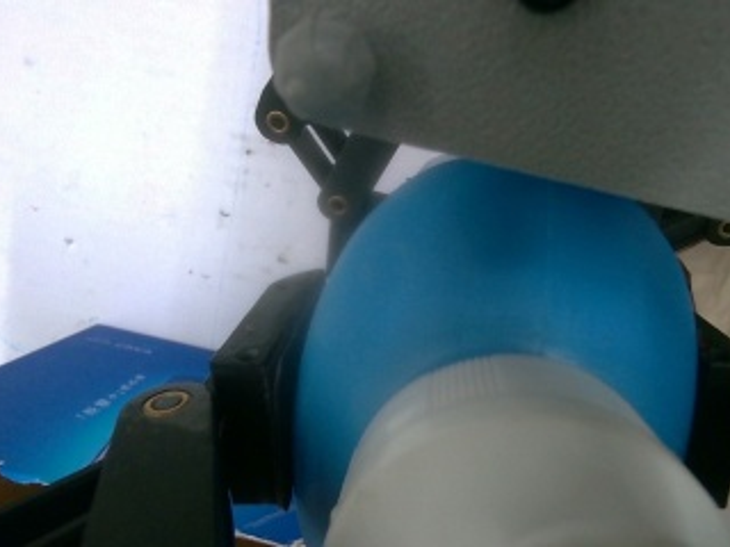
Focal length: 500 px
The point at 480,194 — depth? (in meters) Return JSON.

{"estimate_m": 0.072}

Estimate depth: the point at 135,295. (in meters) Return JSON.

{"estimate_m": 0.372}

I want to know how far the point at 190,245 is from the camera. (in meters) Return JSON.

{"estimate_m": 0.360}

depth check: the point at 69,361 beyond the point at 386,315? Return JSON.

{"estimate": true}

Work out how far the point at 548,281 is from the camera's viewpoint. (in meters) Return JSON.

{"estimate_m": 0.067}

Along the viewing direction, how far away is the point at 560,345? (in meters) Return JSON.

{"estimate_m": 0.064}

